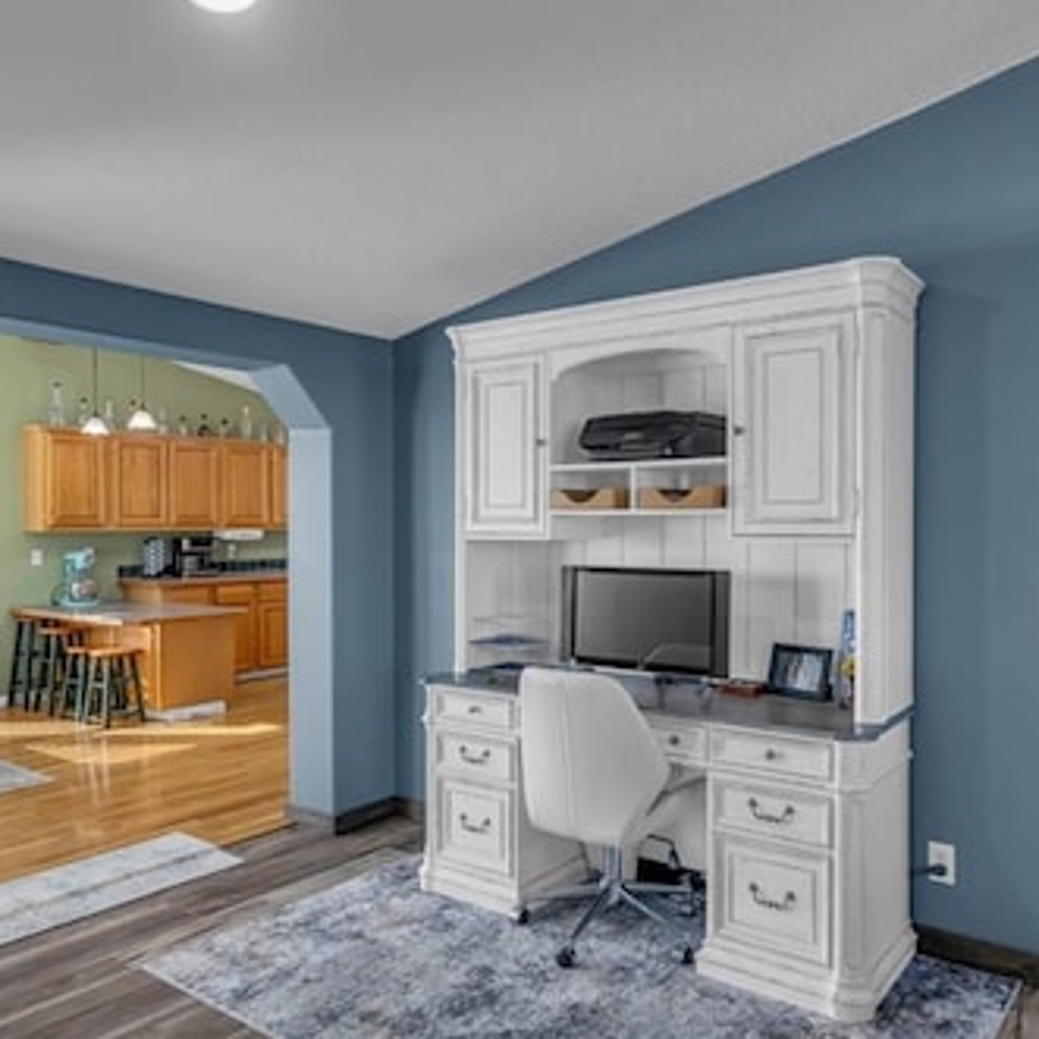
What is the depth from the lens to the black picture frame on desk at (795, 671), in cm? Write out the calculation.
Edge pixels: (767, 671), (832, 671)
Actual size across the line of sight: about 21.6 cm
Size in the image = 832 - 767 = 65 px
Focal length: about 980 px
Distance from the camera = focal length * actual size / size in the image = 980 * 21.6 / 65 = 325.7 cm
